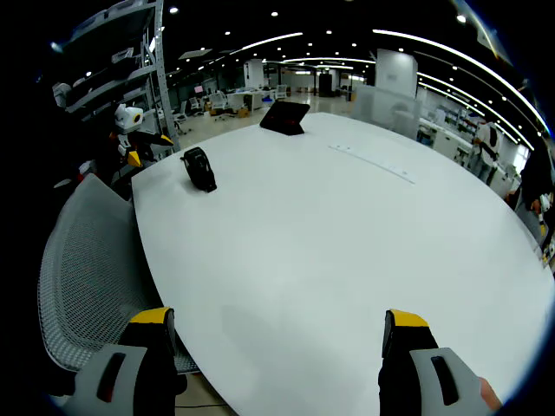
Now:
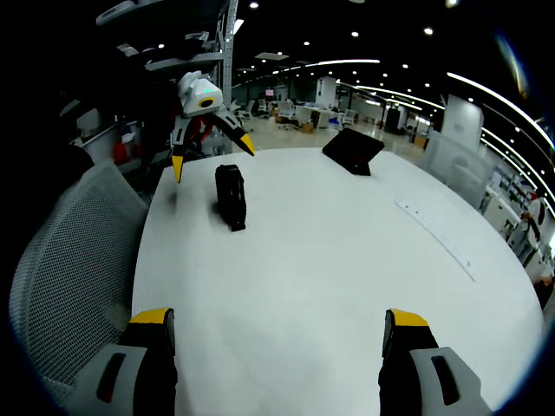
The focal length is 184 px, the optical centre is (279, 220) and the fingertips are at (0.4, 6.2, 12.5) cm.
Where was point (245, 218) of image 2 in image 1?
[214, 182]
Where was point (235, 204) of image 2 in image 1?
[205, 174]
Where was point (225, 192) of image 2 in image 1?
[195, 167]
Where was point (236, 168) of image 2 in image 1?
[199, 149]
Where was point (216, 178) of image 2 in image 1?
[184, 161]
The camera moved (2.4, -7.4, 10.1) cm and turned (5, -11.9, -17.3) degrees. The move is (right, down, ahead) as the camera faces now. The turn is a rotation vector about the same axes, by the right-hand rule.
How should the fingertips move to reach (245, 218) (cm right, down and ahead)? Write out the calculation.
In image 1: (214, 182)
Lens distortion: too large to triangulate
Depth ≈ 31.5 cm
Right of the camera = (x - centre x) × depth / focal length = (245 - 279) × 31.5 / 184 = -5.8 cm
Down from the camera = (y - centre y) × depth / focal length = (218 - 220) × 31.5 / 184 = -0.3 cm
Offset = (right, down, depth) - fingertips = (-5.8, -0.3, 31.5) - (0.4, 6.2, 12.5) = (-6.2, -6.5, 19.0) cm
Between the fingers? no
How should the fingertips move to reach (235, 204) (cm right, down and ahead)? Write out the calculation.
In image 1: (205, 174)
Lens distortion: too large to triangulate
Depth ≈ 30.9 cm
Right of the camera = (x - centre x) × depth / focal length = (235 - 279) × 30.9 / 184 = -7.4 cm
Down from the camera = (y - centre y) × depth / focal length = (204 - 220) × 30.9 / 184 = -2.7 cm
Offset = (right, down, depth) - fingertips = (-7.4, -2.7, 30.9) - (0.4, 6.2, 12.5) = (-7.8, -8.9, 18.4) cm
Between the fingers? no
